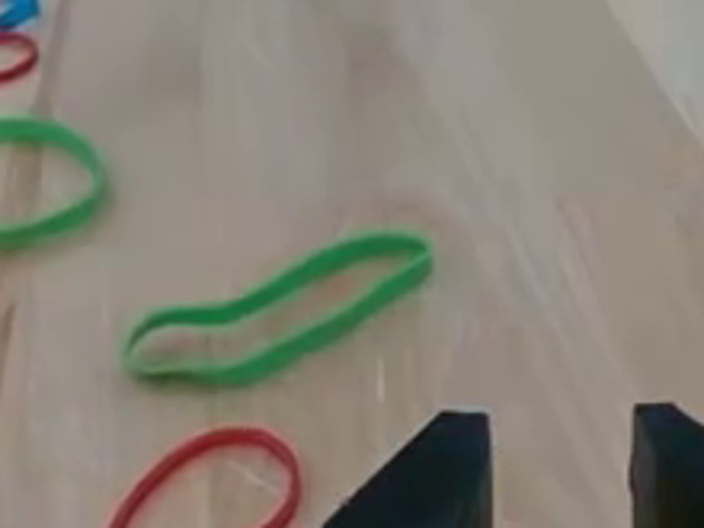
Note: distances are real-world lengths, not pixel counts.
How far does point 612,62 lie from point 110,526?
0.702 feet

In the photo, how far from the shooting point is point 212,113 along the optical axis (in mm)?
325

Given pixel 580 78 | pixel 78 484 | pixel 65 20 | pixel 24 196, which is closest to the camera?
pixel 78 484

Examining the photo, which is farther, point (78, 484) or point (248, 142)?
point (248, 142)

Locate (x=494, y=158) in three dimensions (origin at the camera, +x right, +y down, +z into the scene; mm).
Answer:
(42, -30, 297)

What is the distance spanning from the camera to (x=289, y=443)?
226mm

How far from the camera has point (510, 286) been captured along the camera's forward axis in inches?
10.11

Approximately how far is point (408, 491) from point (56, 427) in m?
0.168

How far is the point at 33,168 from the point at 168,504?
13.3 centimetres

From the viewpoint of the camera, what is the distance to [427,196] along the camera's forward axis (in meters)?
0.287

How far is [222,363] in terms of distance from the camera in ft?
0.806

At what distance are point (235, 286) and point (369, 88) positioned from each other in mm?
96

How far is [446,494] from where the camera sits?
0.082 metres

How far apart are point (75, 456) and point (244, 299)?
0.053 metres

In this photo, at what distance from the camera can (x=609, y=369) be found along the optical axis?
0.769 ft

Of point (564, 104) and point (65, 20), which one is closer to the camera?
point (564, 104)

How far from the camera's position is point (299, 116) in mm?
320

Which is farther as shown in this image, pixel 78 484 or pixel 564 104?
pixel 564 104

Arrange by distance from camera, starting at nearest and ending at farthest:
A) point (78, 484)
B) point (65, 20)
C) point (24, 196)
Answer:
point (78, 484)
point (24, 196)
point (65, 20)

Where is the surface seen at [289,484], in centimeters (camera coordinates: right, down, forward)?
(-1.2, 4.6, 21.8)

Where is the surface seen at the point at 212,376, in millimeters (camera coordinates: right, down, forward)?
(-31, 25, 240)

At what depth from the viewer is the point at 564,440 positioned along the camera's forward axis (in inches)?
8.70

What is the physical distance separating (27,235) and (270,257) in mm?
66
